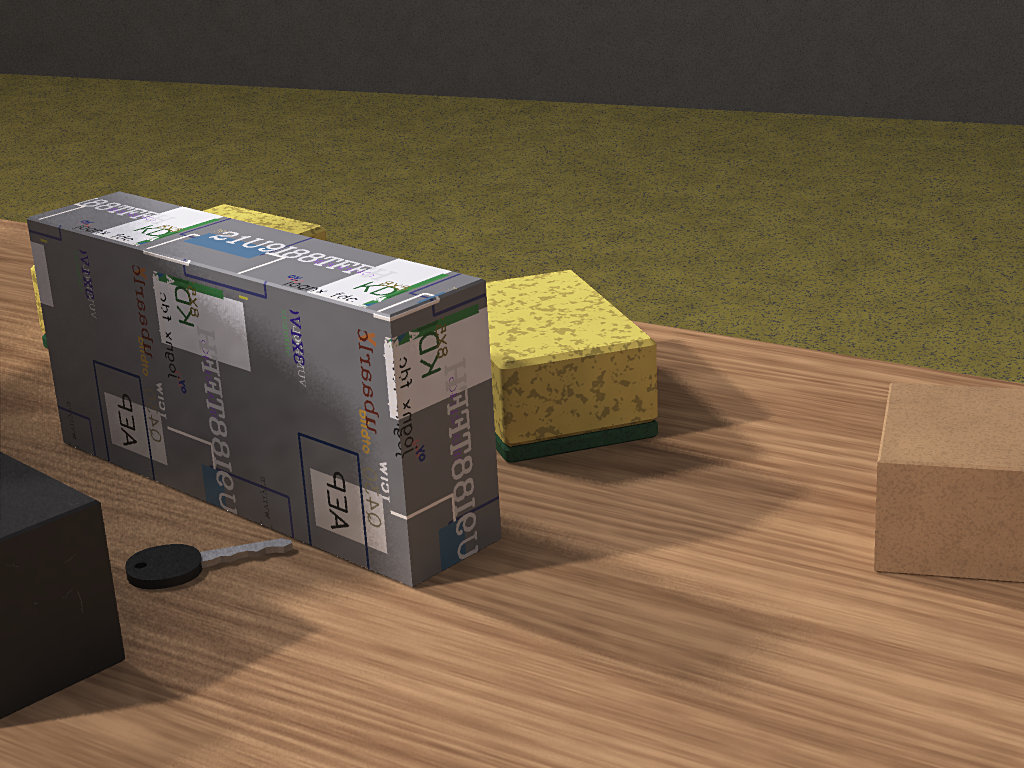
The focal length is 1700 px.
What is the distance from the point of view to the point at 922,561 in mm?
514

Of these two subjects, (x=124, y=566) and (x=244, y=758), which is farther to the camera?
(x=124, y=566)

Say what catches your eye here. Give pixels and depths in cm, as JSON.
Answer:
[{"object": "sponge", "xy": [566, 368], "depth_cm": 60.1}]

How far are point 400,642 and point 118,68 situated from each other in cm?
410.2

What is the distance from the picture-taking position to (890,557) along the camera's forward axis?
0.516m

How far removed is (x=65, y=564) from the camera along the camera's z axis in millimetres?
472

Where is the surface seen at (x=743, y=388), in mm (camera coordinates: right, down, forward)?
(90, 2, 662)

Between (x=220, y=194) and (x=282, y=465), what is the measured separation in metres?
2.799

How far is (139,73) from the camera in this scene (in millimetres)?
4355

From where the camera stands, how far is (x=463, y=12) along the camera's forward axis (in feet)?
12.792

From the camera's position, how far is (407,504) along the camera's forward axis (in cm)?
51.5

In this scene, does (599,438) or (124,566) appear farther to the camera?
(599,438)

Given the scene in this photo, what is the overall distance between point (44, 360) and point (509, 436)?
241 millimetres

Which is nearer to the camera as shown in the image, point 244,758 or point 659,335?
point 244,758

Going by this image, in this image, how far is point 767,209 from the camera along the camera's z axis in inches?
117.79

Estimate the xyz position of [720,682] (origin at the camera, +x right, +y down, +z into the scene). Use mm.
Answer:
(57, 82, 467)

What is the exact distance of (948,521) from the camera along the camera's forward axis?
507mm

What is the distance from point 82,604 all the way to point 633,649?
157 millimetres
